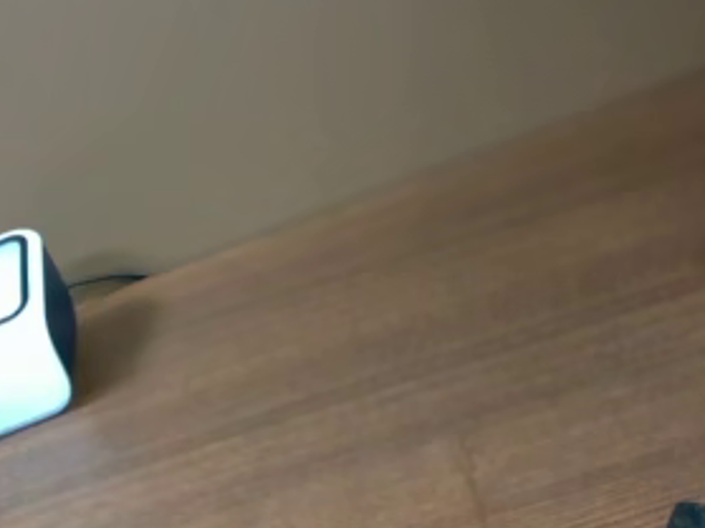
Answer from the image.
the point at 440,466 camera distance (centimetres): 36.4
the point at 329,175 z-depth (centimetres): 62.7
far object the point at 286,276 vs the point at 691,521: point at 286,276
range to the point at 511,443 (centimetres): 36.3
the point at 34,41 observed depth (centimetres): 54.9
